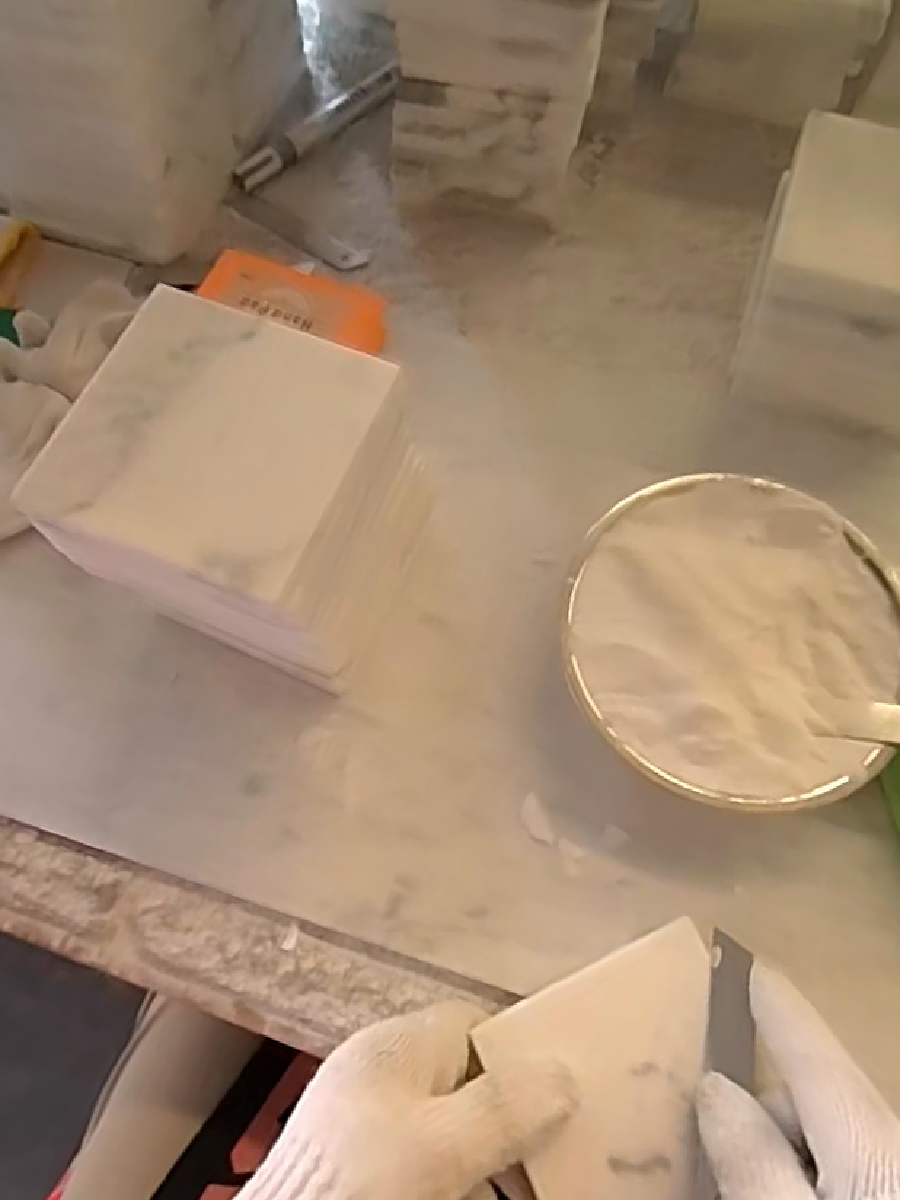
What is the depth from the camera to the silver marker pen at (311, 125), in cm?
53.3
